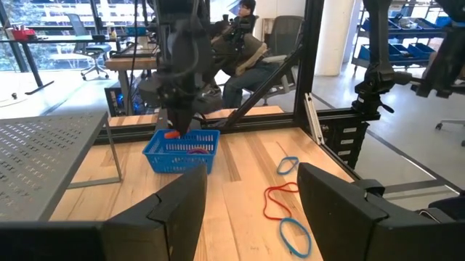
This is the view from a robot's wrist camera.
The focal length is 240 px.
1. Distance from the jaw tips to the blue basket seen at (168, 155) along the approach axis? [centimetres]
34.4
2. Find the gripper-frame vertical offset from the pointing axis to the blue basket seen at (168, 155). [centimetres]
15.5 down
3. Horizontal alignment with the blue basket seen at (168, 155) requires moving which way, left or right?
left
